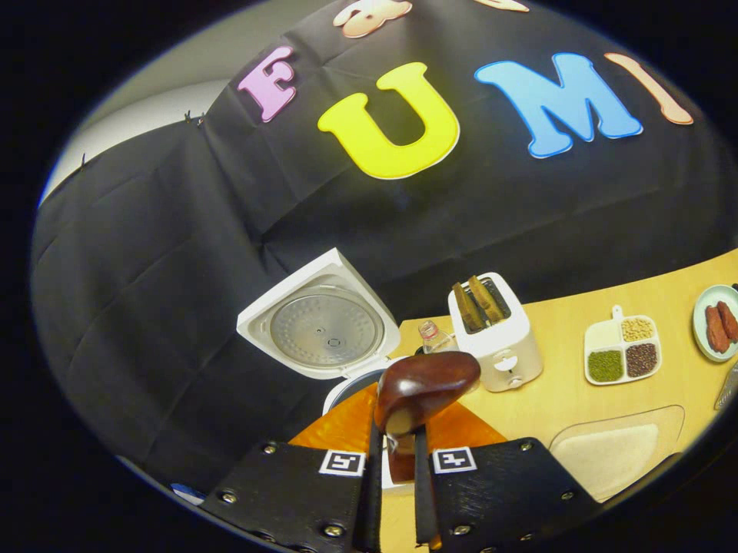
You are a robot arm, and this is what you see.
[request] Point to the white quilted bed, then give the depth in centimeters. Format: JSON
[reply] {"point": null, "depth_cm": null}
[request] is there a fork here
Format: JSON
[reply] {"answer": false}
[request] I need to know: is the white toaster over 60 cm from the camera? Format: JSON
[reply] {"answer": false}
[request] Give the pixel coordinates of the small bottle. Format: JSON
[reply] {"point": [432, 336]}
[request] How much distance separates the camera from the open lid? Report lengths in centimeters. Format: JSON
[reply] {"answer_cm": 39.9}
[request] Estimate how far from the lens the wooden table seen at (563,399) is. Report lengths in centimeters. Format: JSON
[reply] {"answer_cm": 27.6}
